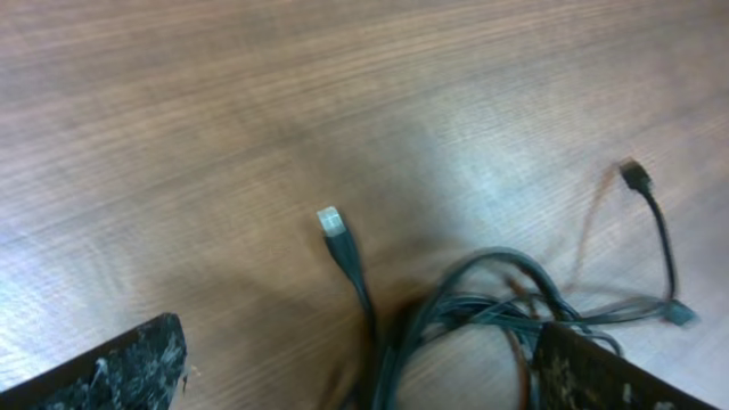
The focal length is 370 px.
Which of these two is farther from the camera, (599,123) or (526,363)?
(599,123)

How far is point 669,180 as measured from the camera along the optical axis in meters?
0.23

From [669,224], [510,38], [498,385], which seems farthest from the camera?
[669,224]

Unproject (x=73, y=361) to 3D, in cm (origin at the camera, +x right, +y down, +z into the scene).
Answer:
(-5.2, 2.8, 6.6)

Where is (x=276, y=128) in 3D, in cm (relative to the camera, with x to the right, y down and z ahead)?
(-3.5, -3.1, 14.6)

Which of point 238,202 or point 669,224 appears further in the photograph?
point 669,224

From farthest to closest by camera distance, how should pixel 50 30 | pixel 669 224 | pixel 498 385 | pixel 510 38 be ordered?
pixel 669 224 → pixel 510 38 → pixel 498 385 → pixel 50 30

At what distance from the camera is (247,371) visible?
0.13 m

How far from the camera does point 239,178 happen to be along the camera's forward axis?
5.46 inches

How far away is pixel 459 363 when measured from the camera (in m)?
0.16

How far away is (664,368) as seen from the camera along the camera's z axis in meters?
0.21

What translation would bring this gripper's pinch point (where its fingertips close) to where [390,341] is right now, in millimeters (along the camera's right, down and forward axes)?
(11, 21, 54)

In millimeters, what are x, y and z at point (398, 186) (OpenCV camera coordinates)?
(15, -9, 162)

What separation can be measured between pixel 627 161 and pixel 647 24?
103mm

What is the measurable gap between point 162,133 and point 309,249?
68 millimetres

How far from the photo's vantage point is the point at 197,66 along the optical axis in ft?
0.45

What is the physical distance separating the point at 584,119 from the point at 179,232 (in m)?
0.22

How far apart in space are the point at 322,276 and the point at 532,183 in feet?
0.39

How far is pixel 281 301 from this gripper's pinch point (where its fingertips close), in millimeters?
53

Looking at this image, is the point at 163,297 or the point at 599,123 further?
the point at 599,123

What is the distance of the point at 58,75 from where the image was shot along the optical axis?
0.399 feet

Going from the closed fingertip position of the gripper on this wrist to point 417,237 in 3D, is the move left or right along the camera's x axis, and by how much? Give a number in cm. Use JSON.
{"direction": "right", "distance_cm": 2.4}

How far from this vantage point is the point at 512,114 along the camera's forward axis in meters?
0.19

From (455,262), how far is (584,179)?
0.324 ft

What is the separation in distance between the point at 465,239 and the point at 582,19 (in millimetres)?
163

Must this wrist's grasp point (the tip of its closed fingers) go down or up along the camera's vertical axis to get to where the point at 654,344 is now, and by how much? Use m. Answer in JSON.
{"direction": "down", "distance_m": 0.046}

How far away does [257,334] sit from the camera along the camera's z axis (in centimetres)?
13.4
